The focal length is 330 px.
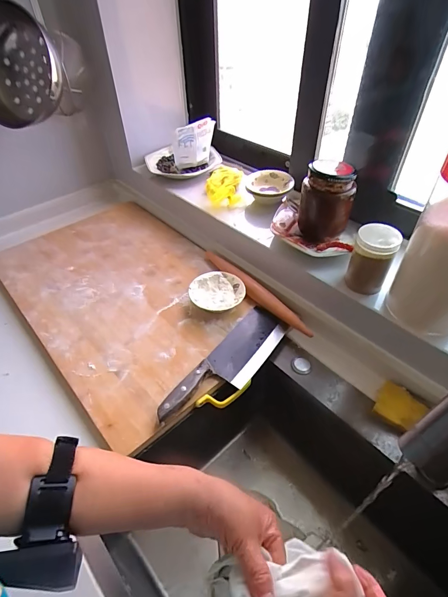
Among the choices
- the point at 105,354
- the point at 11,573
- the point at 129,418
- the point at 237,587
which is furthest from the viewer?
the point at 105,354

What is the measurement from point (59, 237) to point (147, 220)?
238 millimetres

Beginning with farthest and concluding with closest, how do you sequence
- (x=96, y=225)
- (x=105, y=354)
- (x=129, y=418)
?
(x=96, y=225) → (x=105, y=354) → (x=129, y=418)

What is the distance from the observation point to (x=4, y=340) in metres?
0.893

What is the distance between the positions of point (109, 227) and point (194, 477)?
2.432 feet

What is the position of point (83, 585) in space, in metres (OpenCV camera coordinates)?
(-0.178, 0.363, 0.423)

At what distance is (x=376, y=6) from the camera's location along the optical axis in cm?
56.9

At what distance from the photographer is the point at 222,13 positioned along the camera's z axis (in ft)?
2.403

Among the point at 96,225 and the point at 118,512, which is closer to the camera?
the point at 118,512

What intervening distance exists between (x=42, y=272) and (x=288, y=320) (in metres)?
0.571

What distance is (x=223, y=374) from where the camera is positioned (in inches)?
22.02

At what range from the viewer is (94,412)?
0.526 meters

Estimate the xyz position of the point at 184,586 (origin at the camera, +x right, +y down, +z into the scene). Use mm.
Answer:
(-66, 475, 549)

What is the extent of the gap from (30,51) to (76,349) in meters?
0.630

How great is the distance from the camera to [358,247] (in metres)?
0.542

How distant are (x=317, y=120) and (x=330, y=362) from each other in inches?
19.39

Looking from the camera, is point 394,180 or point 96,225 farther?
point 96,225

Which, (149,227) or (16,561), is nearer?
(16,561)

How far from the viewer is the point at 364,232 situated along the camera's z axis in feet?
1.733

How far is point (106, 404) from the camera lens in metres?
0.535

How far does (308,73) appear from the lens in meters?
0.648

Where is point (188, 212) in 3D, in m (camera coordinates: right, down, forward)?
(-0.091, -0.217, 0.846)

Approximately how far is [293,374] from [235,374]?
0.369 ft
